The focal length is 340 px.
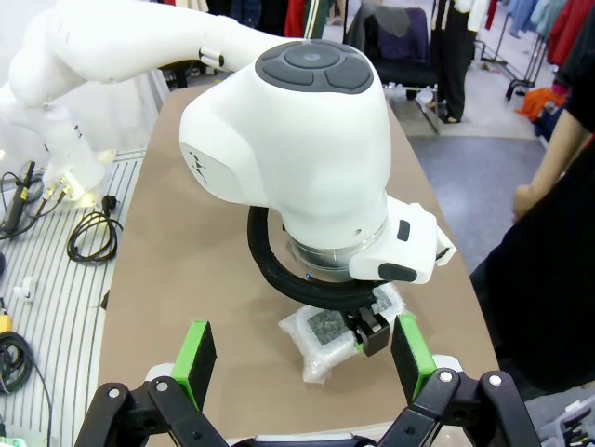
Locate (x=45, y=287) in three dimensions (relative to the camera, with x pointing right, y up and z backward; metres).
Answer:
(-0.609, -0.137, -0.648)

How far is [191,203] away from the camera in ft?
2.02

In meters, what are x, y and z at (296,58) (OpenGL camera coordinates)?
(-0.001, 0.095, -0.171)

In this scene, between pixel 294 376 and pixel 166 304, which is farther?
pixel 166 304

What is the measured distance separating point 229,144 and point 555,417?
1721 millimetres

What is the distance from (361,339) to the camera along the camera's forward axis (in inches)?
13.52

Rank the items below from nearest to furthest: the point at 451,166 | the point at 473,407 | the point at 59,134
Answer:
the point at 473,407, the point at 59,134, the point at 451,166

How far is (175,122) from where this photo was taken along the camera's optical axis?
78.5cm

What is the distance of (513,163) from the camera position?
204.2 centimetres

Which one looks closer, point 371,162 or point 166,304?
point 371,162

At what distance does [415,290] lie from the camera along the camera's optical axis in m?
0.50

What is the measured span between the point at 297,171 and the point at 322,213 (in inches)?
1.40

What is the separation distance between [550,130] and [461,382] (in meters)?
2.95

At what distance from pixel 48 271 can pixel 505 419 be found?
35.63 inches

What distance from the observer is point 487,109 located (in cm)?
244.9

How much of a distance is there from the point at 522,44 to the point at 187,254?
5149 mm

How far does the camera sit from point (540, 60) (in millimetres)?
2655

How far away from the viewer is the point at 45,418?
46.1cm

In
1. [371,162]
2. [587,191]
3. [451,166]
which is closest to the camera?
[371,162]

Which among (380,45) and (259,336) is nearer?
(259,336)

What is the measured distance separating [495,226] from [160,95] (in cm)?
224.9

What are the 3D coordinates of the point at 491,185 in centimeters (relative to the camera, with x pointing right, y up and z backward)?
(123.1, 28.4, -190.7)

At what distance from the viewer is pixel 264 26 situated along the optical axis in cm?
156.9
